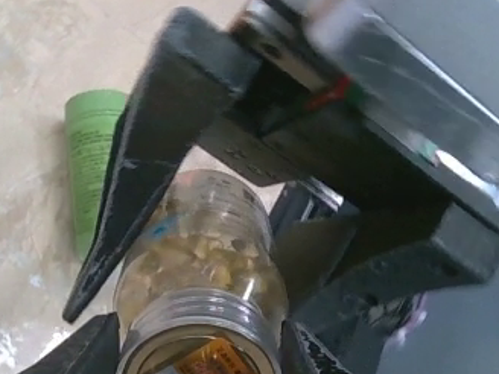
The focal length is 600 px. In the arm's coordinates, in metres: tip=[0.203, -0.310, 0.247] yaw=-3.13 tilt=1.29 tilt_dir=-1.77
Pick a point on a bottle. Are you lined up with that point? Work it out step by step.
Bottle: at (200, 297)
Spot straight below the gripper: (199, 332)
Error right in the picture ~ -0.005 m
Error up in the picture ~ 0.007 m
Picture right, in the arm's axes = (cos(yaw), sin(yaw)) = (cos(-3.13), sin(-3.13)) = (-1.000, -0.012)
Picture up, in the arm's axes = (-sin(yaw), cos(yaw)) = (0.012, -1.000)
Move = error right * picture right + error up * picture up = -0.005 * (-1.000, -0.012) + 0.007 * (0.012, -1.000) = (0.005, -0.007) m
Goal = tip + move = (0.203, -0.310) + (0.005, -0.007) = (0.208, -0.317) m
Length of the move = sqrt(0.005**2 + (-0.007)**2) = 0.009 m
Lined up (within 0.02 m)? 0.009 < 0.02, so yes
